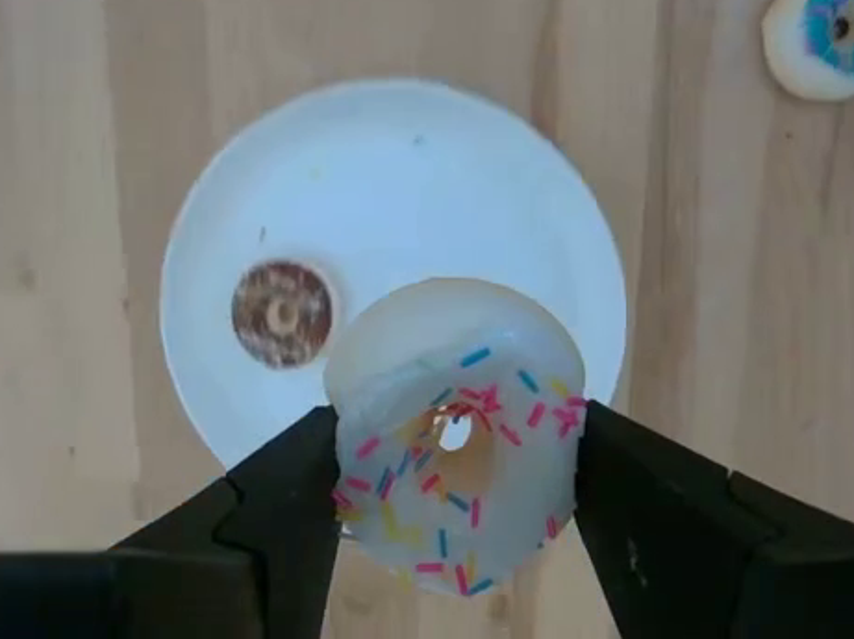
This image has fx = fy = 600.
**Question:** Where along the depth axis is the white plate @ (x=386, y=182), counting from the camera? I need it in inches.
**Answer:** 10 inches

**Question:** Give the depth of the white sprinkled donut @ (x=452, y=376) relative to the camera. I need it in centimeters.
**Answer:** 10 centimeters

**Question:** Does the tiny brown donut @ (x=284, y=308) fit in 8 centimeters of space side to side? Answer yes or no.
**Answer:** Yes

